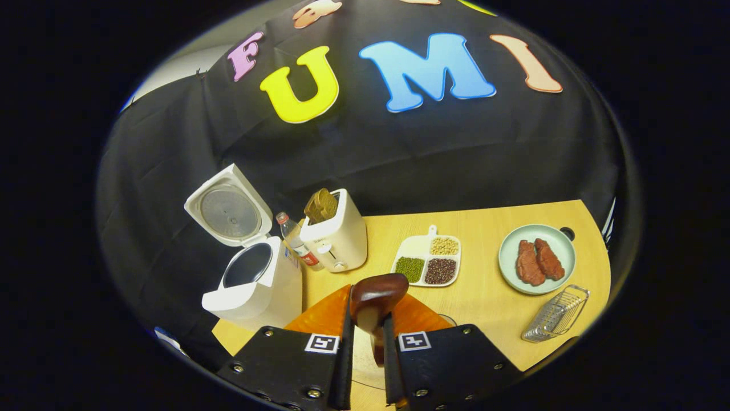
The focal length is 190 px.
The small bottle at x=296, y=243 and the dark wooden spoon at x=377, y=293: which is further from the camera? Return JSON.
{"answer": "small bottle"}
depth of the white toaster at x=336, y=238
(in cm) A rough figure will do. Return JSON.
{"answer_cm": 41}
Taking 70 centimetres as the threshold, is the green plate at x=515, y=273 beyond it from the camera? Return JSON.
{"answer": false}
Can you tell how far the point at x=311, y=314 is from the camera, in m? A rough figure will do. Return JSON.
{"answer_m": 0.09}
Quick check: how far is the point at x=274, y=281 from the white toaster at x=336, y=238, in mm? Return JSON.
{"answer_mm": 183}
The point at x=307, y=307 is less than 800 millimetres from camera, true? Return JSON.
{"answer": true}
